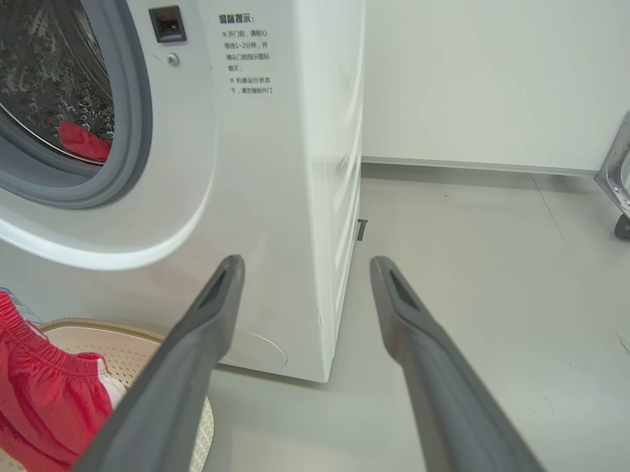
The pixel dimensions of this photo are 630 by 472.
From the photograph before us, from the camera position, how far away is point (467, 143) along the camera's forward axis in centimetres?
77.7

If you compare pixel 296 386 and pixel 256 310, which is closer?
pixel 256 310

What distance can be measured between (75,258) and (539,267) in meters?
0.770

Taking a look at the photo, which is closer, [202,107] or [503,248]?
[202,107]

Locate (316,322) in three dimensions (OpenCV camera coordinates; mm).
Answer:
(2, 97, 355)

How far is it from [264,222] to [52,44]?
0.571 metres

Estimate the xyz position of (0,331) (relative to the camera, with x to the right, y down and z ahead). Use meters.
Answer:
(-0.241, 0.073, 0.221)

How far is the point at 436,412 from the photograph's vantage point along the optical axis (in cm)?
6.4

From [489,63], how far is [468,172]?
321 mm

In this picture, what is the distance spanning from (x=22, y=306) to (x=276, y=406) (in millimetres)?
439

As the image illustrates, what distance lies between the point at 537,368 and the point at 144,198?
1.871 ft

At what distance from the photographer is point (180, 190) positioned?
0.292 meters

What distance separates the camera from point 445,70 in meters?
0.691

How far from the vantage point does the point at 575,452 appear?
38.1 cm

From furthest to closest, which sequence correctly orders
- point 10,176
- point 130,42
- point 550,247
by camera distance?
point 550,247, point 10,176, point 130,42

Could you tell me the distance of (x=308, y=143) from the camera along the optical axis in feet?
0.760

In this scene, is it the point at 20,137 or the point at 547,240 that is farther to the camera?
the point at 547,240

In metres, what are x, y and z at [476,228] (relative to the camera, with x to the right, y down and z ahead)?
(0.358, -0.016, 0.743)

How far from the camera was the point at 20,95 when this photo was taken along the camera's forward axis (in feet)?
1.374

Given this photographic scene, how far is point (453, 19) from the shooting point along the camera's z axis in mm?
635

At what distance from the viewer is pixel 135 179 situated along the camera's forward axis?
29.5 cm

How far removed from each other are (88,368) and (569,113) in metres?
0.923

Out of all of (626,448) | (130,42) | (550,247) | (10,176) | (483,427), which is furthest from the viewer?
(550,247)
